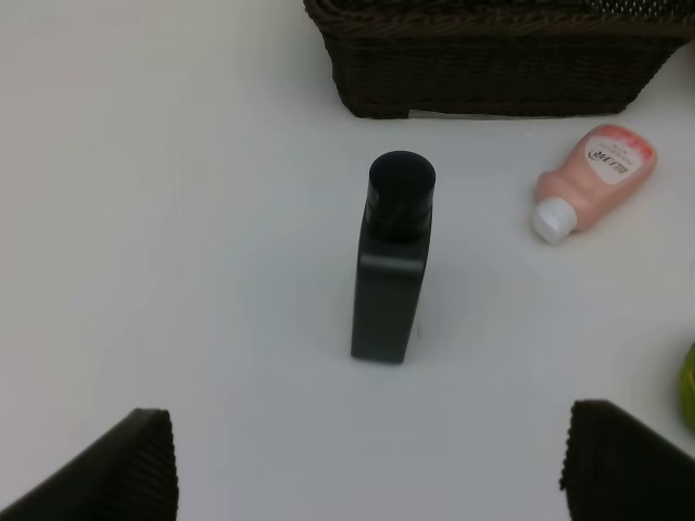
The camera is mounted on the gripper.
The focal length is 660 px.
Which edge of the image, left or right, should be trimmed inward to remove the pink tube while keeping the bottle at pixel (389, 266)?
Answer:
Right.
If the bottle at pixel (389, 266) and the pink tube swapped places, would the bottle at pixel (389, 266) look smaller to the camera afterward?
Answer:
Yes.
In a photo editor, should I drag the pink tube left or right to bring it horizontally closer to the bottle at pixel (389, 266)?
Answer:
Left.
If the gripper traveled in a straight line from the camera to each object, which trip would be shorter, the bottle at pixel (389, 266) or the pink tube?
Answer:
The bottle.
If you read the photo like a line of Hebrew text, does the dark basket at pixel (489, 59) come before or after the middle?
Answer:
Before.
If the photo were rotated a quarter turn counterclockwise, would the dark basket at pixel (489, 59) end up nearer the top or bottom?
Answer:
Top.
